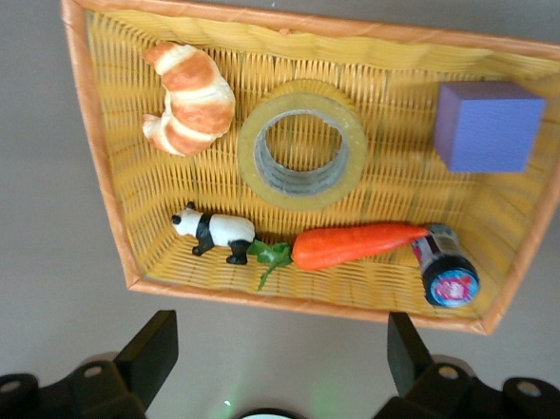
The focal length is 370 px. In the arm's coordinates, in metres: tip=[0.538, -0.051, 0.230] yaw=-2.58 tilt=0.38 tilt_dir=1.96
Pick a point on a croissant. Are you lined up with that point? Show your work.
Croissant: at (198, 115)
Where the gripper would land: (309, 153)
Offset right in the picture ≈ -0.088 m
Offset up in the picture ≈ 0.054 m
Picture right, in the arm's axes = (cos(yaw), sin(yaw)) = (cos(-2.58), sin(-2.58)) = (-0.846, -0.533)
Picture up, in the arm's axes = (-sin(yaw), cos(yaw)) = (0.533, -0.846)
Move = offset right × picture right + offset up × picture up = -0.088 × (-0.846, -0.533) + 0.054 × (0.533, -0.846) = (0.103, 0.001) m
Target = tip + move = (0.538, -0.051) + (0.103, 0.001) = (0.641, -0.050) m
Length of the move = √(0.103² + 0.001²) = 0.103 m
Lined up (within 0.02 m)? 0.103 ≥ 0.02, so no
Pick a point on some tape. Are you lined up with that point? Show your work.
Tape: at (293, 190)
Where the gripper would land: (309, 153)
Offset right in the picture ≈ -0.013 m
Offset up in the picture ≈ -0.021 m
Picture right, in the arm's axes = (cos(yaw), sin(yaw)) = (cos(-2.58), sin(-2.58)) = (-0.846, -0.533)
Picture up, in the arm's axes = (-sin(yaw), cos(yaw)) = (0.533, -0.846)
Move = offset right × picture right + offset up × picture up = -0.013 × (-0.846, -0.533) + (-0.021) × (0.533, -0.846) = (0.000, 0.025) m
Target = tip + move = (0.538, -0.051) + (0.000, 0.025) = (0.538, -0.026) m
Length of the move = √(0.000² + 0.025²) = 0.025 m
Lined up (within 0.02 m)? 0.025 ≥ 0.02, so no
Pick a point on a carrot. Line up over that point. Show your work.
Carrot: at (319, 248)
Where the gripper would land: (309, 153)
Offset right in the picture ≈ 0.011 m
Offset up in the picture ≈ -0.095 m
Picture right, in the arm's axes = (cos(yaw), sin(yaw)) = (cos(-2.58), sin(-2.58)) = (-0.846, -0.533)
Picture up, in the arm's axes = (-sin(yaw), cos(yaw)) = (0.533, -0.846)
Move = offset right × picture right + offset up × picture up = 0.011 × (-0.846, -0.533) + (-0.095) × (0.533, -0.846) = (-0.060, 0.075) m
Target = tip + move = (0.538, -0.051) + (-0.060, 0.075) = (0.478, 0.024) m
Length of the move = √((-0.060)² + 0.075²) = 0.096 m
Lined up already (within 0.02 m)? 0.096 ≥ 0.02, so no
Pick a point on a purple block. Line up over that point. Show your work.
Purple block: at (487, 122)
Where the gripper would land: (309, 153)
Offset right in the picture ≈ 0.140 m
Offset up in the picture ≈ 0.051 m
Picture right, in the arm's axes = (cos(yaw), sin(yaw)) = (cos(-2.58), sin(-2.58)) = (-0.846, -0.533)
Picture up, in the arm's axes = (-sin(yaw), cos(yaw)) = (0.533, -0.846)
Move = offset right × picture right + offset up × picture up = 0.140 × (-0.846, -0.533) + 0.051 × (0.533, -0.846) = (-0.091, -0.118) m
Target = tip + move = (0.538, -0.051) + (-0.091, -0.118) = (0.447, -0.169) m
Length of the move = √((-0.091)² + (-0.118)²) = 0.149 m
Lined up already (within 0.02 m)? 0.149 ≥ 0.02, so no
